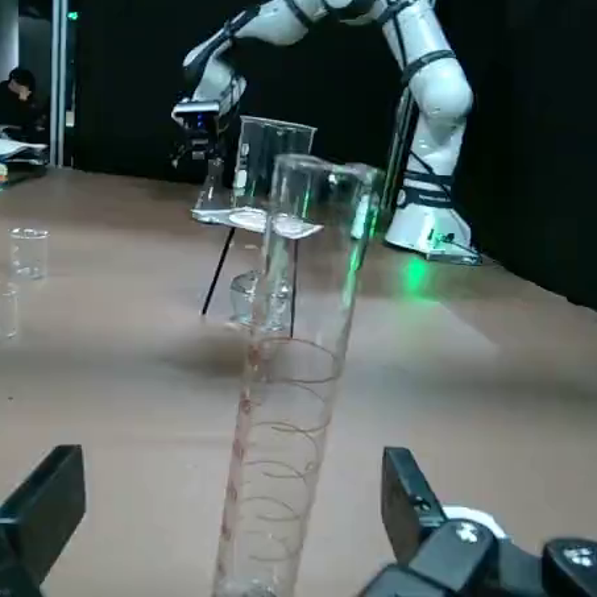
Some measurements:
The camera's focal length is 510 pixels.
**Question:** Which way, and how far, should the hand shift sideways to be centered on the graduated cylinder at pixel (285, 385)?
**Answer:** right by 1.5 cm

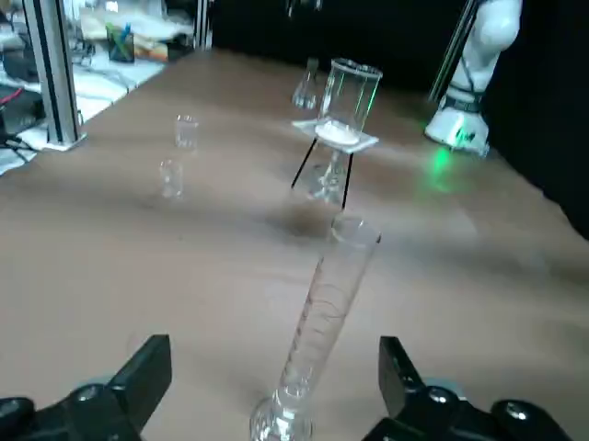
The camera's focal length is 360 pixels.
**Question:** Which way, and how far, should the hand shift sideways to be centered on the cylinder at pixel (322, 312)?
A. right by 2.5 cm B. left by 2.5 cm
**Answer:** A. right by 2.5 cm

